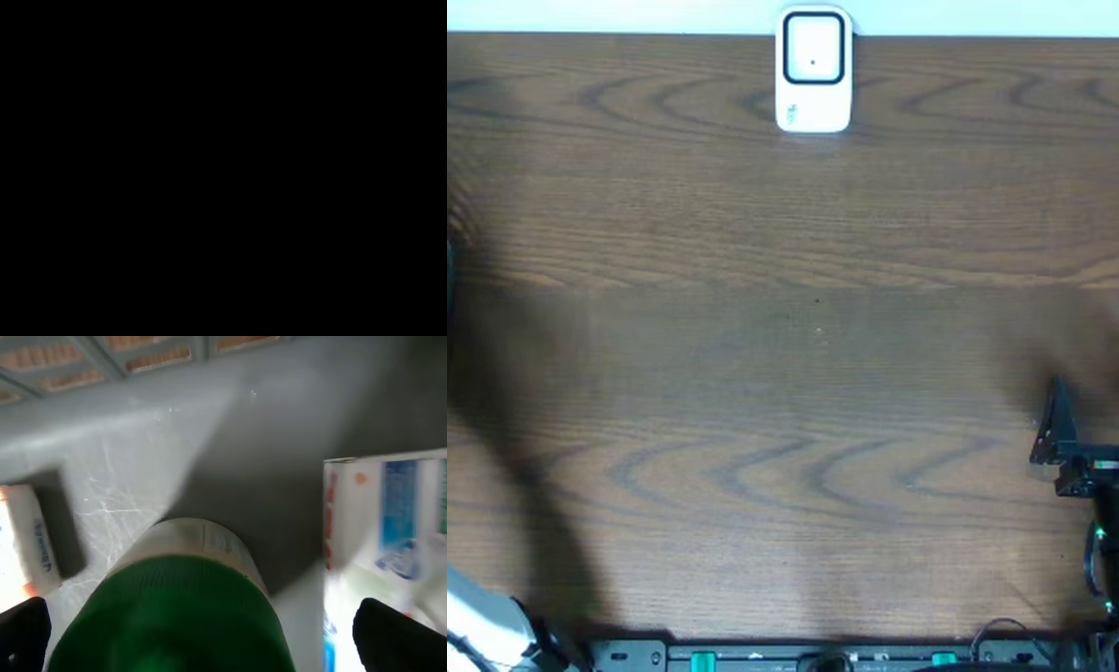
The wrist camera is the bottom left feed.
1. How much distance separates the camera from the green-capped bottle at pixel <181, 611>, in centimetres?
7.1 centimetres or so.
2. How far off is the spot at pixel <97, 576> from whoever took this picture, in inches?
That's 6.2 inches.
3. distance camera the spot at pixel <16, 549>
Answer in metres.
About 0.123 metres.
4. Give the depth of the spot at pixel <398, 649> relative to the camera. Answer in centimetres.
Somewhere near 7.8 centimetres.
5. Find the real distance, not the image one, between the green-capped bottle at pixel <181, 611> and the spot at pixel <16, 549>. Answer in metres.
Best guess: 0.093 metres.
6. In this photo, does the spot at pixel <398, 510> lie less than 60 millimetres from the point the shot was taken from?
no
